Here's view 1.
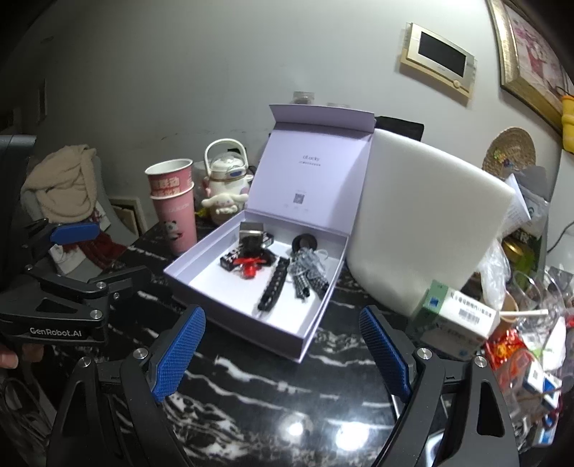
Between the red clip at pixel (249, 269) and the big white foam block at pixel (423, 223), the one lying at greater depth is the red clip.
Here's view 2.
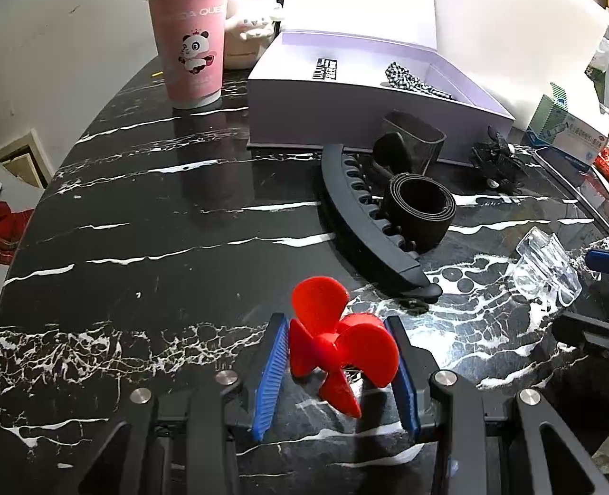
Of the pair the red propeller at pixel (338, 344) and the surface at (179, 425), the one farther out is the red propeller at pixel (338, 344).
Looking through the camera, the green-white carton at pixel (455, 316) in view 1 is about 21 cm away.
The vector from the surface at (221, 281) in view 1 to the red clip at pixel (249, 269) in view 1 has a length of 5 cm.
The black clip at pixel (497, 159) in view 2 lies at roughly 19 cm from the camera.
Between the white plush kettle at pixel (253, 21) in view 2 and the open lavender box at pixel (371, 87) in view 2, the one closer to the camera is the open lavender box.
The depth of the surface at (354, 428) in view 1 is 17 cm.
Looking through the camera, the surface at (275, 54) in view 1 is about 46 cm away.
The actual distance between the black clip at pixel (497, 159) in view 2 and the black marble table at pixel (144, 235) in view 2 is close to 27 cm.
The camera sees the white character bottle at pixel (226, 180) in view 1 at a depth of 43 cm.
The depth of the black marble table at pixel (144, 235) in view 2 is 16 cm.
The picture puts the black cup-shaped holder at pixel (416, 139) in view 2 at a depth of 17 cm.
